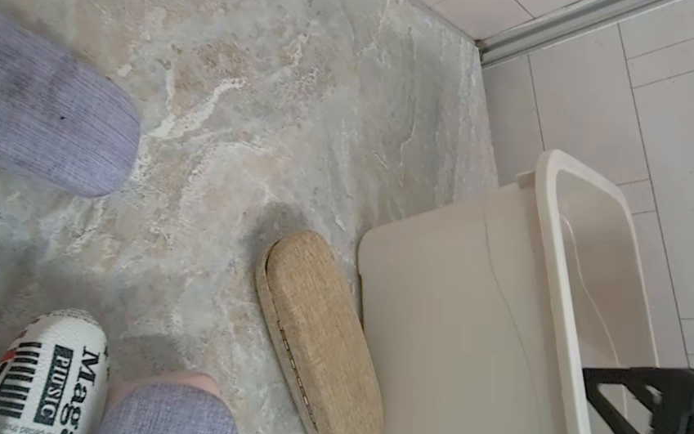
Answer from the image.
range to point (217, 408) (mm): 243
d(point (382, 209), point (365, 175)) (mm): 35
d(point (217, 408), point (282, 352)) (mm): 127
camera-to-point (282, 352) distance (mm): 369
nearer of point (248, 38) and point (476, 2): point (248, 38)
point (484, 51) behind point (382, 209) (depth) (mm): 293
